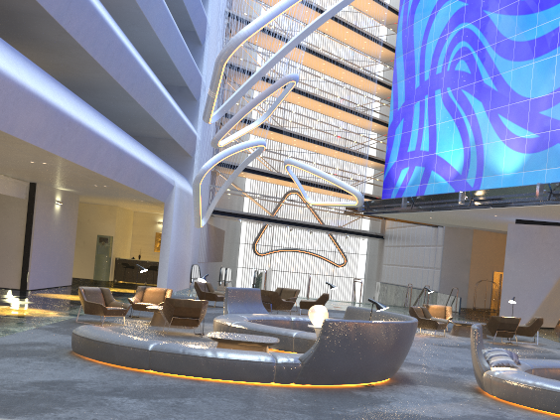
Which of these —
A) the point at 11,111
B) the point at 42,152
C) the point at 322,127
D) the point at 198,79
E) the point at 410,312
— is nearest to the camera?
the point at 11,111

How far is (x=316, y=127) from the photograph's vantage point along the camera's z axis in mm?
53850

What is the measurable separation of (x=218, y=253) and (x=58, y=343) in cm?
4003

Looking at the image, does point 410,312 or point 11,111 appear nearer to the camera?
point 11,111

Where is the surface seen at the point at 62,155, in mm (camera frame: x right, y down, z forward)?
(-4576, -1140, 18551)

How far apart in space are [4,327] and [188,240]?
2228cm

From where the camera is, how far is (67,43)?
2272 centimetres

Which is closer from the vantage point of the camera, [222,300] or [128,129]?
[222,300]

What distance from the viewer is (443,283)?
154 feet

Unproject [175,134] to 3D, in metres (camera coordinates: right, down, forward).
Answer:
(-4.05, -2.90, 34.17)

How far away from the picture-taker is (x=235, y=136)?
32.6 m

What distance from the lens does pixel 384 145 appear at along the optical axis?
61.1 m

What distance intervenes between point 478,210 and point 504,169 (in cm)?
224

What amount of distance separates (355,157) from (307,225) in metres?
7.44

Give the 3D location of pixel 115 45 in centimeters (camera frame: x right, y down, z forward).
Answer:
(-400, -400, 2165)

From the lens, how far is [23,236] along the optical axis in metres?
27.9

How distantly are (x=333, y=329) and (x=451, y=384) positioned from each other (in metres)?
2.92

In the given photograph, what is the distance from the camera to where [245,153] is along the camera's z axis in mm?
48178

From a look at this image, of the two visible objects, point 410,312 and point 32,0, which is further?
point 410,312

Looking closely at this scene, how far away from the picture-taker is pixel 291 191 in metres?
60.2

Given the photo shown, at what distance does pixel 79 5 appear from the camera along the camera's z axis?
18.2 meters

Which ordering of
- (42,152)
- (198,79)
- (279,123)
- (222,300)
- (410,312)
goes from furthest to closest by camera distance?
(279,123) > (198,79) > (222,300) > (410,312) > (42,152)

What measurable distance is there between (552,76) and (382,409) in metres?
21.7
